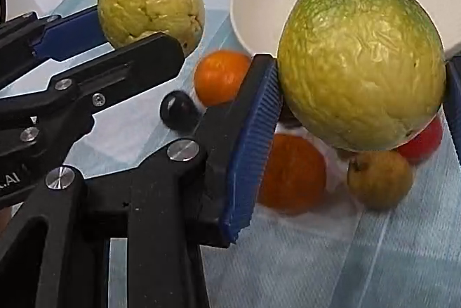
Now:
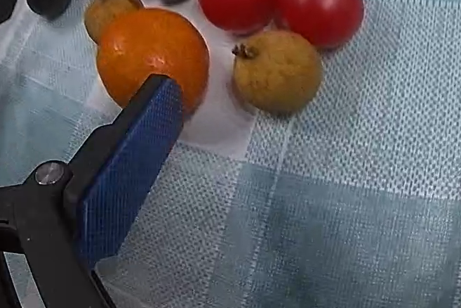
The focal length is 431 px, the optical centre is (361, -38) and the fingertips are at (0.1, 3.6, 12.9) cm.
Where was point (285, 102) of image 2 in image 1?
[385, 201]
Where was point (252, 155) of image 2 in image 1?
[358, 238]
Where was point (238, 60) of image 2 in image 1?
[351, 172]
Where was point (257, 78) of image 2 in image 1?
[365, 184]
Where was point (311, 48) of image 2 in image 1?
[405, 161]
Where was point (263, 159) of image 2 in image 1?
[367, 241]
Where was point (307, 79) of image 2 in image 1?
[402, 183]
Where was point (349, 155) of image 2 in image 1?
[431, 235]
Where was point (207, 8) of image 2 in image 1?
[322, 131]
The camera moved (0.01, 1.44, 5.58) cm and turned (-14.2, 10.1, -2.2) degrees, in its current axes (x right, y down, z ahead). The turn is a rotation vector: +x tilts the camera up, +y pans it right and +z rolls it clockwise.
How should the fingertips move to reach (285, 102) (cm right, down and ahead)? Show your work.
In image 1: (385, 201)
Lens distortion: too large to triangulate
Depth: about 12.6 cm
Right of the camera: about -2.3 cm
Down from the camera: about 4.3 cm
Offset = (right, down, depth) - fingertips = (-2.3, 4.3, 12.6) - (0.1, 3.6, 12.9) = (-2.4, 0.7, -0.3) cm
Between the fingers? maybe
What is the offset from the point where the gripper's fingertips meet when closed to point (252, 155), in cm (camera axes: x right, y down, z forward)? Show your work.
In image 1: (358, 238)
Lens distortion: too large to triangulate
Depth: about 13.1 cm
Right of the camera: about -3.7 cm
Down from the camera: about 6.4 cm
Offset = (right, down, depth) - fingertips = (-3.7, 6.4, 13.1) - (0.1, 3.6, 12.9) = (-3.8, 2.8, 0.2) cm
Between the fingers? no
